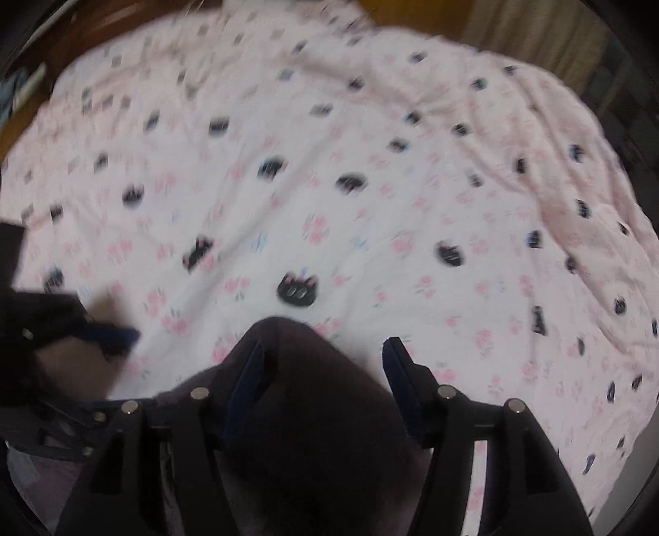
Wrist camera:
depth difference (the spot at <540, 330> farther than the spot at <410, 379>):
114 mm
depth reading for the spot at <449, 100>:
322 mm
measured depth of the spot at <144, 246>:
190 mm
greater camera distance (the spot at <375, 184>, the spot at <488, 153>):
The spot at <488, 153>
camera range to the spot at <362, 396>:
151 mm
